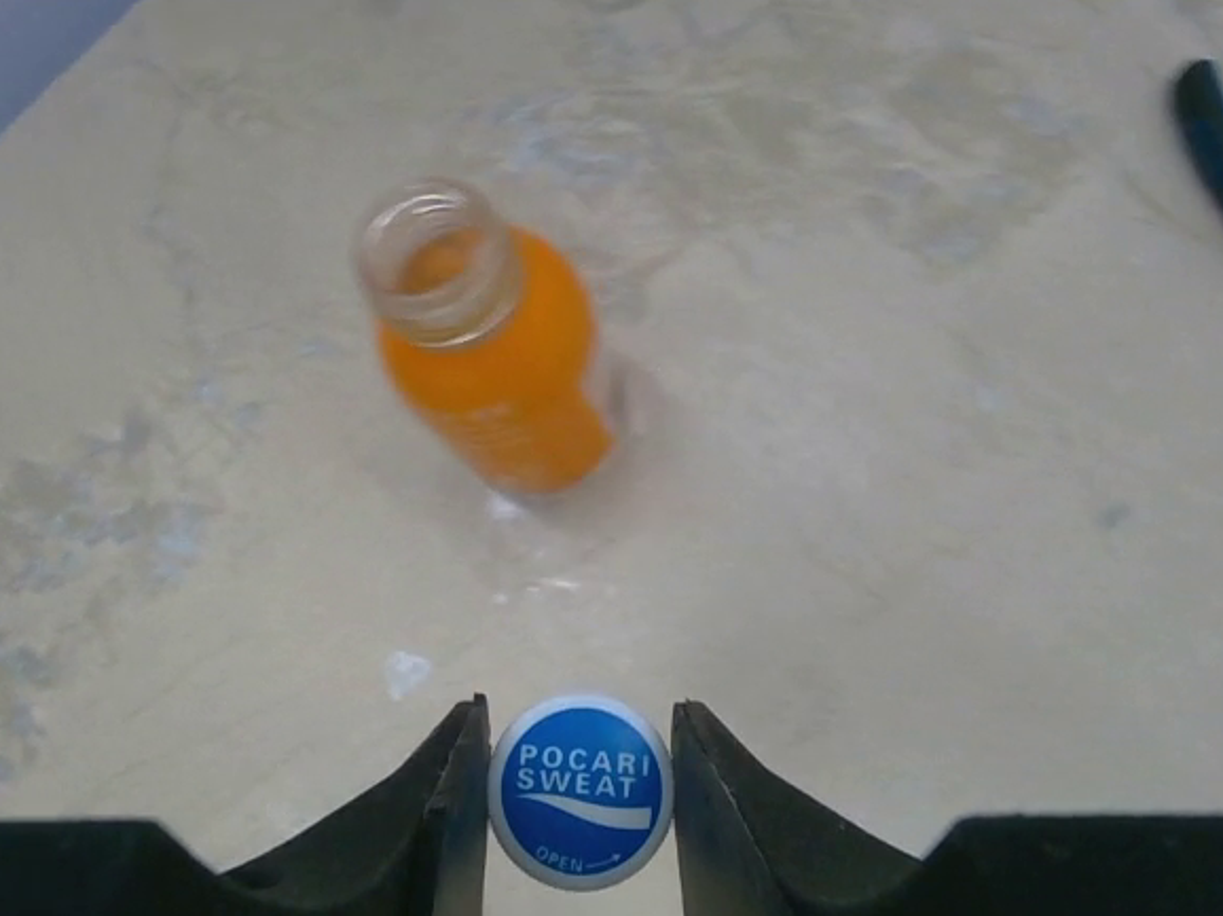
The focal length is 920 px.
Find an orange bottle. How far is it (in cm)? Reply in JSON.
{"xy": [472, 286], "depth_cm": 22.9}
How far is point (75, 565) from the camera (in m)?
0.356
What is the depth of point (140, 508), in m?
0.357
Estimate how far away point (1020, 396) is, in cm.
29.9
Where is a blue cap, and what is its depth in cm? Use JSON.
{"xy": [578, 768], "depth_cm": 12.3}
